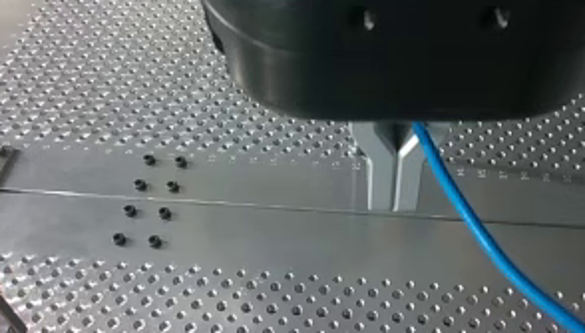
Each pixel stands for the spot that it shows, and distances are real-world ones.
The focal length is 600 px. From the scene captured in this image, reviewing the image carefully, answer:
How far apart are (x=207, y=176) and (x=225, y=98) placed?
10.6 cm

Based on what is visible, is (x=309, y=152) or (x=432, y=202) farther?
(x=309, y=152)

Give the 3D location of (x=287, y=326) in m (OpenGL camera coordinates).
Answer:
(-0.004, -0.124, -0.473)

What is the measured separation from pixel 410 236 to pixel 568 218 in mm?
144

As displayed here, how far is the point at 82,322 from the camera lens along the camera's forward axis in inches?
19.18

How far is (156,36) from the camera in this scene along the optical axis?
716 mm

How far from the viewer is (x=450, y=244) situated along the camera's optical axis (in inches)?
20.17

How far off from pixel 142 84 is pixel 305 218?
0.250 metres

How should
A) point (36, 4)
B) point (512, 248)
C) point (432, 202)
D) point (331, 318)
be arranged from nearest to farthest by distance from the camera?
1. point (331, 318)
2. point (512, 248)
3. point (432, 202)
4. point (36, 4)

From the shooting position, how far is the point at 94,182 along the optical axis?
57.8 cm

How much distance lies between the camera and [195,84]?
0.660 meters

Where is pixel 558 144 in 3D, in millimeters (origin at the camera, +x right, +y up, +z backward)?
(263, 22, -579)

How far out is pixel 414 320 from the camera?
0.468 metres

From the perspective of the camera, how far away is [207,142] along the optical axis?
60.4 centimetres

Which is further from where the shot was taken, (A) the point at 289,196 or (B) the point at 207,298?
(A) the point at 289,196

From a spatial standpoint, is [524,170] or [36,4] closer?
[524,170]

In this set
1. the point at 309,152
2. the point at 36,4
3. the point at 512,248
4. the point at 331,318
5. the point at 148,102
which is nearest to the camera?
the point at 331,318

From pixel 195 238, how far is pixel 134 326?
3.45 inches

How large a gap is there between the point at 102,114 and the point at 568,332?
0.481 m

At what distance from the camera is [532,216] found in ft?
1.725

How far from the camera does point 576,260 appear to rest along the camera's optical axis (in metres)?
0.495

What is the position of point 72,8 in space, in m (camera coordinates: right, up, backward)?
(-0.262, 0.189, -0.756)
